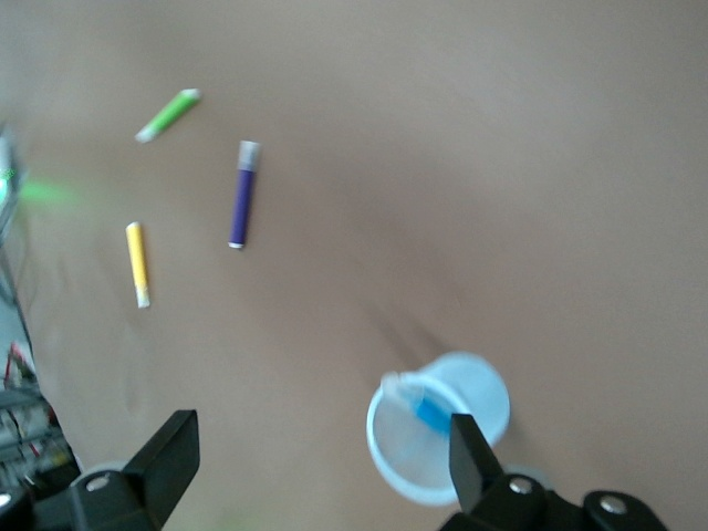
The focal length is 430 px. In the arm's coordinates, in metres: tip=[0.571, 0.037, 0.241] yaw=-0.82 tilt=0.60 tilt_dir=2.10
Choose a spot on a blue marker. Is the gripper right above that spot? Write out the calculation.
Blue marker: at (426, 412)
Going straight down, the gripper lands at: (500, 337)
Error right in the picture: about -0.036 m
Error up in the picture: about -0.049 m
Picture right, in the arm's axes = (cos(yaw), sin(yaw)) = (cos(-0.82), sin(-0.82)) = (0.682, -0.731)
Picture up, in the arm's axes = (-sin(yaw), cos(yaw)) = (0.731, 0.682)
Move = error right * picture right + error up * picture up = -0.036 * (0.682, -0.731) + (-0.049) * (0.731, 0.682) = (-0.060, -0.007) m
Goal = tip + move = (0.571, 0.037) + (-0.060, -0.007) = (0.511, 0.030) m
Length of the move = sqrt((-0.060)^2 + (-0.007)^2) = 0.060 m
Lined up (within 0.02 m)? 0.060 >= 0.02, so no
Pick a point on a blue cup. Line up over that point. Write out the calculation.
Blue cup: at (398, 465)
Going straight down, the gripper lands at: (500, 337)
Error right in the picture: about -0.059 m
Error up in the picture: about -0.094 m
Picture right, in the arm's axes = (cos(yaw), sin(yaw)) = (cos(-0.82), sin(-0.82)) = (0.682, -0.731)
Picture up, in the arm's axes = (-sin(yaw), cos(yaw)) = (0.731, 0.682)
Move = error right * picture right + error up * picture up = -0.059 * (0.682, -0.731) + (-0.094) * (0.731, 0.682) = (-0.109, -0.021) m
Goal = tip + move = (0.571, 0.037) + (-0.109, -0.021) = (0.462, 0.016) m
Length of the move = sqrt((-0.109)^2 + (-0.021)^2) = 0.111 m
Already lined up (within 0.02 m)? 0.111 >= 0.02, so no
